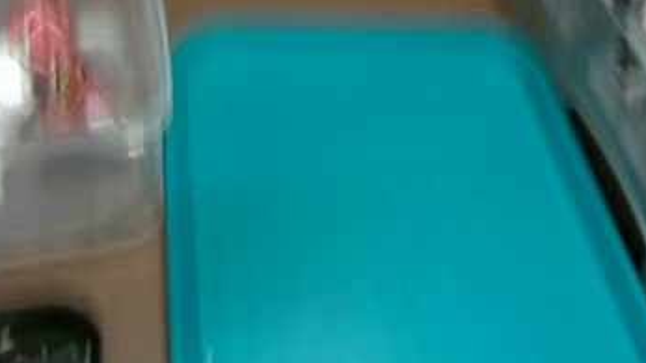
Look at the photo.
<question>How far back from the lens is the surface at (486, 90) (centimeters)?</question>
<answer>roughly 49.2 cm</answer>
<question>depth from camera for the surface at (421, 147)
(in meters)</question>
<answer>roughly 0.449 m</answer>
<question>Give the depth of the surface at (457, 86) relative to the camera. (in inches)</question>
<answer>roughly 19.3 in</answer>
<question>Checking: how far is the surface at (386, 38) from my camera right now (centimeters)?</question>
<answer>roughly 49.2 cm</answer>
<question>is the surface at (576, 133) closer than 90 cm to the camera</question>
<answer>yes</answer>
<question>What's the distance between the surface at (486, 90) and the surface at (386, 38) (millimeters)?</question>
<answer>roughly 94 mm</answer>
